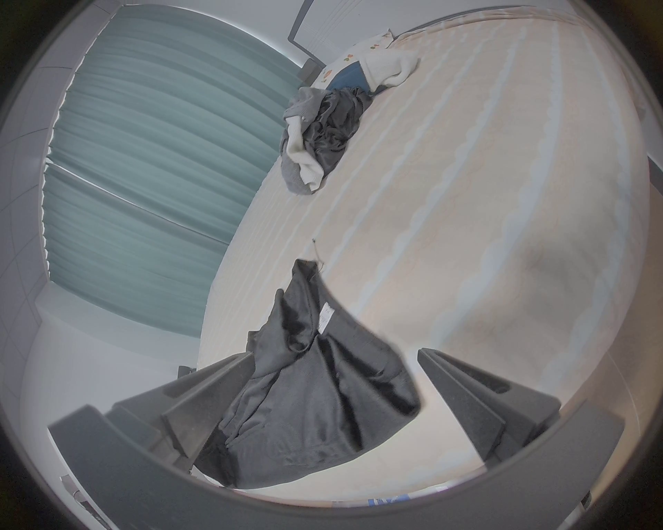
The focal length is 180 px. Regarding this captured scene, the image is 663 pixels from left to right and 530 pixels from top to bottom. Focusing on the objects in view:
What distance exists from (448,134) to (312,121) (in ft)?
0.85

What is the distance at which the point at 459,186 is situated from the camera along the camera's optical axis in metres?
0.13

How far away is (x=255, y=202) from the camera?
102.0cm

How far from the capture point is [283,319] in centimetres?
22.8

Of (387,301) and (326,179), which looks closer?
(387,301)

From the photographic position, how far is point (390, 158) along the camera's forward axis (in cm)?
21.2

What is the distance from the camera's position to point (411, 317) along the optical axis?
0.13 metres

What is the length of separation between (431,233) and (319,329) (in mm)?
155

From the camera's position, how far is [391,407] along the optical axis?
0.10 m

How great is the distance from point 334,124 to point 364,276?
32.7 centimetres

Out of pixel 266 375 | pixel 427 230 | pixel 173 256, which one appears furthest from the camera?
pixel 173 256

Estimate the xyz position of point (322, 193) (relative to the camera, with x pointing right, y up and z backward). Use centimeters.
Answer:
(-1.7, 13.6, -32.5)

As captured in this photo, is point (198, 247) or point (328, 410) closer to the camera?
point (328, 410)

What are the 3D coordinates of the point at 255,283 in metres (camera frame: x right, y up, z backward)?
(-0.193, -0.044, -0.436)

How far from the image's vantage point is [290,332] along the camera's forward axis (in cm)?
21.4

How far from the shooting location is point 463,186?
0.414 feet

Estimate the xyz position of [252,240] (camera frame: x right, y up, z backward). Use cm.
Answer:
(-29.7, 9.5, -64.1)

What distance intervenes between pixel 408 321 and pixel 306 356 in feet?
0.40

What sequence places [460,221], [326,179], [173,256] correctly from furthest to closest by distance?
[173,256]
[326,179]
[460,221]

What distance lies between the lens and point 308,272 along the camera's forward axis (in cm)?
24.3

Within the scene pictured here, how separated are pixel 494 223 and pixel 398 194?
0.10 m

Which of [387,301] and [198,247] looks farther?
[198,247]
